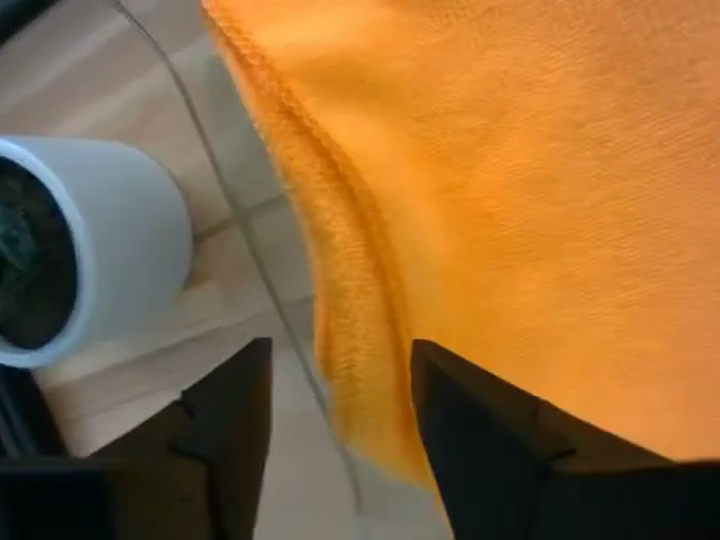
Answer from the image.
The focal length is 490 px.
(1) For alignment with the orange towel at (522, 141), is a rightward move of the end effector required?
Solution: yes
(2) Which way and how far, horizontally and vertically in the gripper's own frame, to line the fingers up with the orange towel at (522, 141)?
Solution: right by 67 millimeters / up by 42 millimeters
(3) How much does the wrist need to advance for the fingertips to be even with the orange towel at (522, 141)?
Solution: 76 millimeters
